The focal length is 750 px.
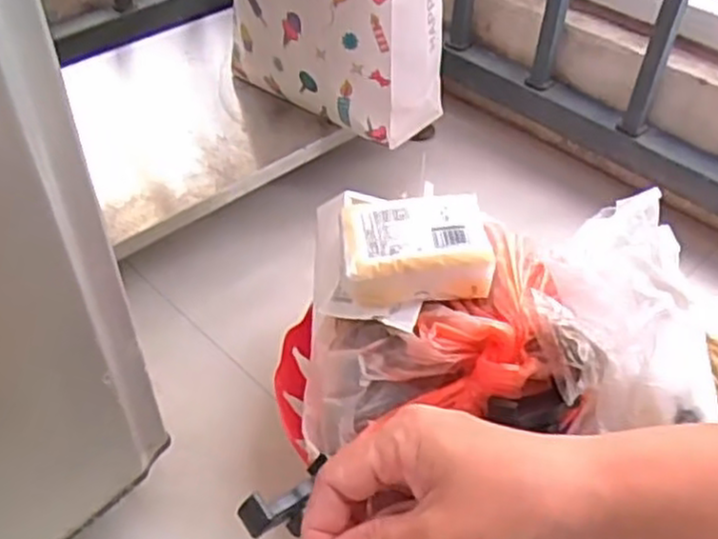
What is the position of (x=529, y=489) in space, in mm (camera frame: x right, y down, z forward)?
(60, 78, 265)

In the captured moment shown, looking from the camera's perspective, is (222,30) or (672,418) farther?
(222,30)

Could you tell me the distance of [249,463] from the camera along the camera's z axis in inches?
25.62

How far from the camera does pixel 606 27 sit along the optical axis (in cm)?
86.8

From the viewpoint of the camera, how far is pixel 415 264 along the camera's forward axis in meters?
0.562

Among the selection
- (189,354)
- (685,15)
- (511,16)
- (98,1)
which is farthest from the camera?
(98,1)

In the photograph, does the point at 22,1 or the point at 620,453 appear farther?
the point at 22,1

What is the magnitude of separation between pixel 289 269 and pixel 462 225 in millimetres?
293

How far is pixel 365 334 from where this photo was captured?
0.592 m

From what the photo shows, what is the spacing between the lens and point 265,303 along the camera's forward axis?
0.788 metres

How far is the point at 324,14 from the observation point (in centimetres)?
73.8

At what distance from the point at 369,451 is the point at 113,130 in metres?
1.008

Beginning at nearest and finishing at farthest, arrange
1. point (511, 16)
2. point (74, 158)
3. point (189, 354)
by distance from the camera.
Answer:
point (74, 158), point (189, 354), point (511, 16)

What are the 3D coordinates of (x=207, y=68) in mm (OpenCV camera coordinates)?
(-223, -296, 1102)

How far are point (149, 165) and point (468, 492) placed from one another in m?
1.060

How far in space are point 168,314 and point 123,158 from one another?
54.0 cm

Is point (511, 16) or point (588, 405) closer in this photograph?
point (588, 405)

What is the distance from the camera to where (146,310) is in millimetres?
745

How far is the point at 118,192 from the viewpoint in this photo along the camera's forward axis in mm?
1232

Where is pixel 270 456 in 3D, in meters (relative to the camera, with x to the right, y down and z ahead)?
(-0.077, 0.165, 0.659)

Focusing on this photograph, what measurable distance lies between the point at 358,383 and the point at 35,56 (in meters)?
0.318

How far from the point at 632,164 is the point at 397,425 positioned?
65.7 centimetres

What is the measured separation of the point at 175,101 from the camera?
114.8 cm
